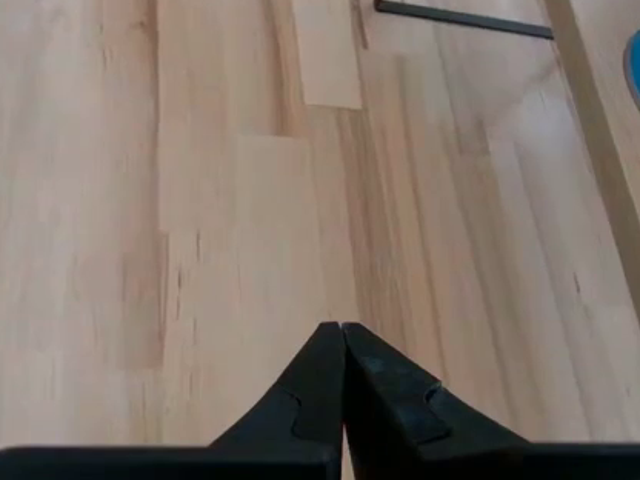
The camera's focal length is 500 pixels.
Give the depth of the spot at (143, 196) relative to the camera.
27.5 cm
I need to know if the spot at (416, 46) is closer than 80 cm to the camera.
Yes
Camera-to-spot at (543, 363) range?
32.2 cm
